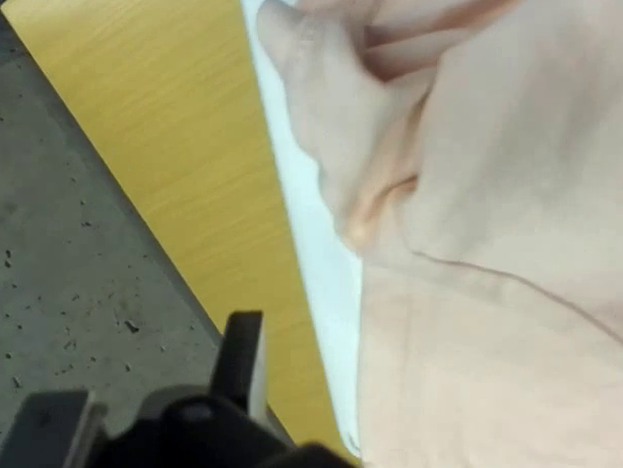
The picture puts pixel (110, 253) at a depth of 0.494 m.
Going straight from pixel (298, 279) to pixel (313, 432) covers 0.132 m.
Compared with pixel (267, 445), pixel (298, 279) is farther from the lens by 0.386 m.
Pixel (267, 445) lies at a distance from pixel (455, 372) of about 0.197 m.
